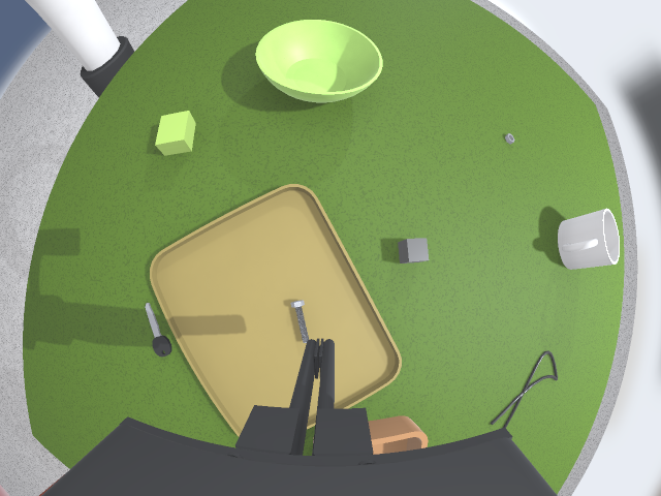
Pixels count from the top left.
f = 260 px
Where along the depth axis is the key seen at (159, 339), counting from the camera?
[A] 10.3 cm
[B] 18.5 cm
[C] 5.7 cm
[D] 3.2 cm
[B] 18.5 cm
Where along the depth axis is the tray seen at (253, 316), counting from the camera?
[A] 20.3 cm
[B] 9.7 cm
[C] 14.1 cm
[A] 20.3 cm
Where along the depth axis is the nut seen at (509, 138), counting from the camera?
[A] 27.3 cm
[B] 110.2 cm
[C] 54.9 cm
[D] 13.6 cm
[A] 27.3 cm
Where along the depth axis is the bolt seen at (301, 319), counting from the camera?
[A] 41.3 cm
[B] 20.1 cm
[B] 20.1 cm
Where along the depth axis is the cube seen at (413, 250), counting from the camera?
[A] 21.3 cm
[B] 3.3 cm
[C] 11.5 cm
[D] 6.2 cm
[A] 21.3 cm
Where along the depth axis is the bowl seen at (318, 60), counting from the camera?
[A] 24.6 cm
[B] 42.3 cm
[A] 24.6 cm
